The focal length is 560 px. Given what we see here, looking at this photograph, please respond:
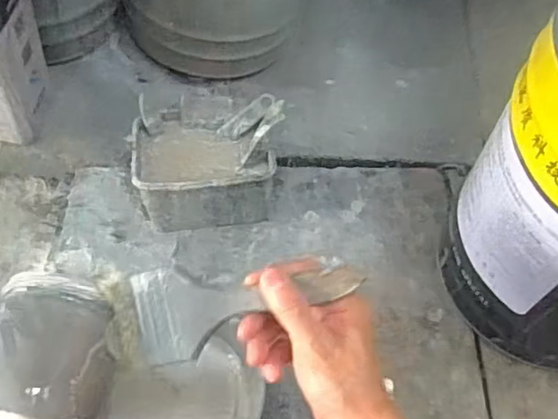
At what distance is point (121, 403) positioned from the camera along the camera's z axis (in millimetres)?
556

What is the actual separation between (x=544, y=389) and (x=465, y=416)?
97 millimetres

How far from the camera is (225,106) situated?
0.645 metres

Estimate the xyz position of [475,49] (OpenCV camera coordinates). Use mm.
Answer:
(293, -238, 836)

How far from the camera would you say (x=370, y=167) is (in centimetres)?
76.1

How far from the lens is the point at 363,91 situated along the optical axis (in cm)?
82.6

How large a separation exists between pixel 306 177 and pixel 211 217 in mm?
144

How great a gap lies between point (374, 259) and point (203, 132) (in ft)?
0.825

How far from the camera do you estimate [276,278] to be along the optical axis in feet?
1.194

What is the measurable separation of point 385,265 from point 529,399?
0.209 metres

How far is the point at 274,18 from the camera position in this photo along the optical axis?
0.767 meters

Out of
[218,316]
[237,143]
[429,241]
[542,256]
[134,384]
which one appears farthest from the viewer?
[429,241]

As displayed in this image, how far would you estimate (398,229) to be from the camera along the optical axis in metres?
0.682

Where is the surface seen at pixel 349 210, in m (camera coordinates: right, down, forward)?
(0.090, 0.002, 0.712)

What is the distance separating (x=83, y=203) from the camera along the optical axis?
712 mm

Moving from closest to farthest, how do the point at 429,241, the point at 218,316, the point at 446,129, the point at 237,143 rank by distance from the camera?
the point at 218,316, the point at 237,143, the point at 429,241, the point at 446,129

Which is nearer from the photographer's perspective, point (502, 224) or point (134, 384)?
point (502, 224)

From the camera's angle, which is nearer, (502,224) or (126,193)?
(502,224)

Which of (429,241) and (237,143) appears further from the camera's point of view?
(429,241)

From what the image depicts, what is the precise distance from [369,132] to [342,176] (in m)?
0.089

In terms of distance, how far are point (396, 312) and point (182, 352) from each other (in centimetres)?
32.8

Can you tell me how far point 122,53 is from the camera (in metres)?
0.826

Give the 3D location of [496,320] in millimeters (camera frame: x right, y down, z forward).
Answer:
(229, 117, 590)
